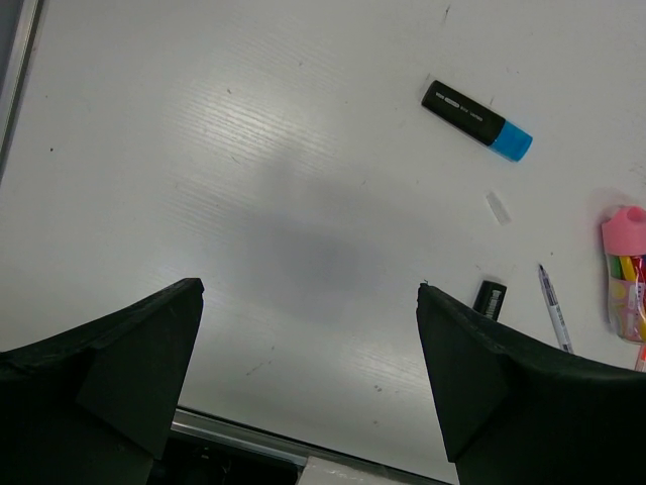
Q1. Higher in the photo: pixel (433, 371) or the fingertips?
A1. The fingertips

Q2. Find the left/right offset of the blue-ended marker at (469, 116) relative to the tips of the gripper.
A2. Right: 132mm

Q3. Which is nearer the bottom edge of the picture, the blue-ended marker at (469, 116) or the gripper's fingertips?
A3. The gripper's fingertips

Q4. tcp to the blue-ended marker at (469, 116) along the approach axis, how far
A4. 225mm

